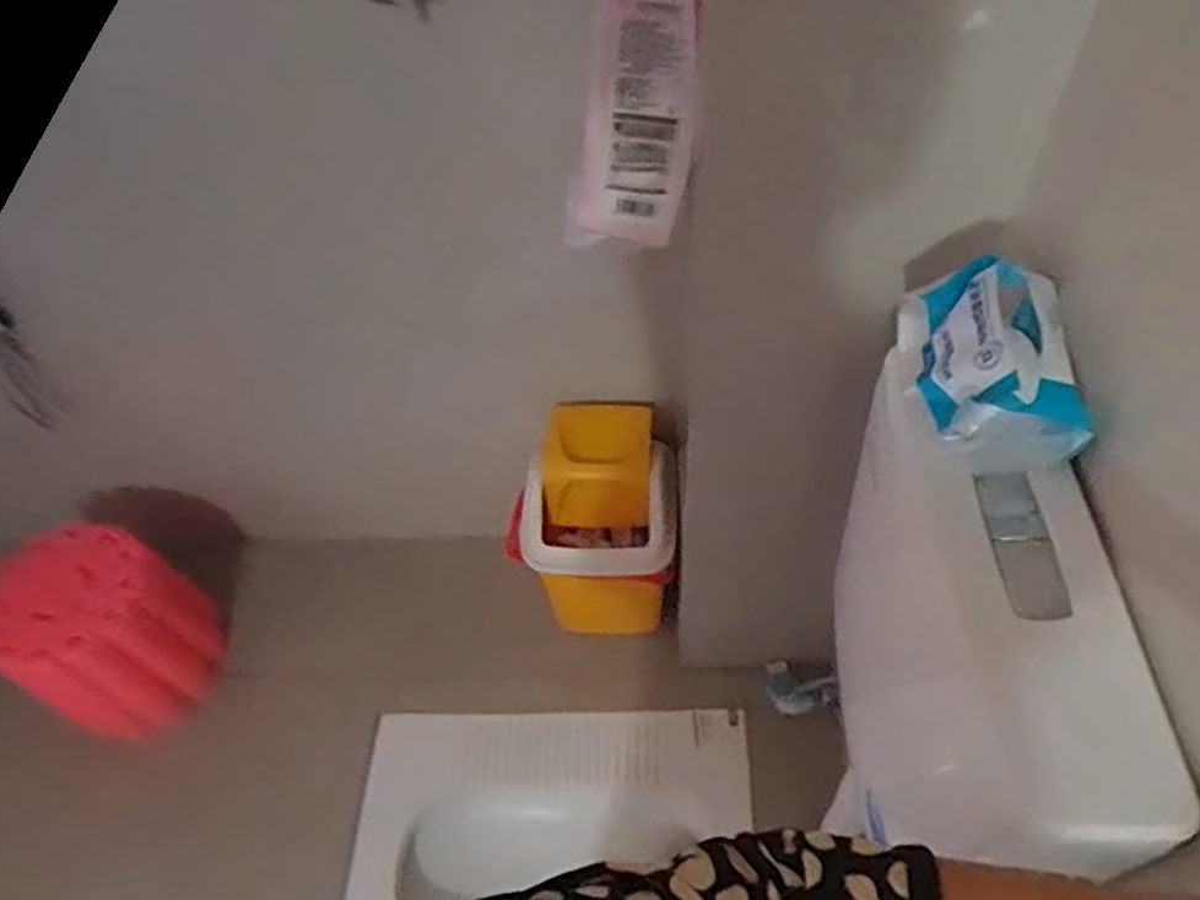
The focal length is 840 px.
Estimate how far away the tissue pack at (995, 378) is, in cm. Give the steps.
Opposite edges: (977, 257), (1035, 470)
Real span ~ 14.7 cm
Span in pixels = sqrt((1035 - 977)**2 + (470 - 257)**2) = 221 px
Distance from the camera = focal length * real span / span in pixels = 840 * 14.7 / 221 = 55.9 cm
